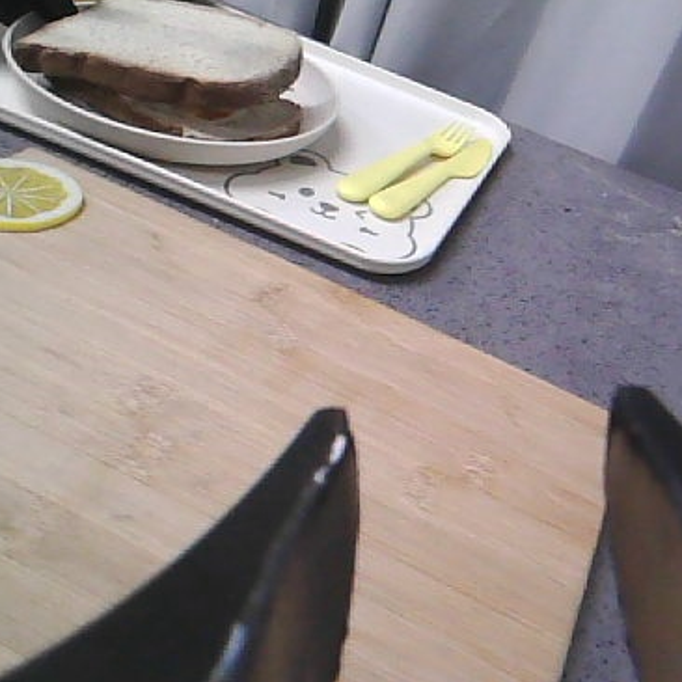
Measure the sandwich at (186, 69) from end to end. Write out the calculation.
Real size: about 14.6 cm
Edges: (23, 37), (288, 89)
Apparent size = sqrt((288 - 23)^2 + (89 - 37)^2) = 270 px
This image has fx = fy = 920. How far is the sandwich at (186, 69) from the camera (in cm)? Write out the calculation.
Depth = focal length * real size / apparent size = 920 * 14.6 / 270 = 49.7 cm
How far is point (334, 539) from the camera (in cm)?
9.3
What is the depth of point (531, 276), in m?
0.541
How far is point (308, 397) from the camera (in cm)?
36.7
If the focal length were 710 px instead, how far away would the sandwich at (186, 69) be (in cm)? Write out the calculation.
Depth = focal length * real size / apparent size = 710 * 14.6 / 270 = 38.4 cm
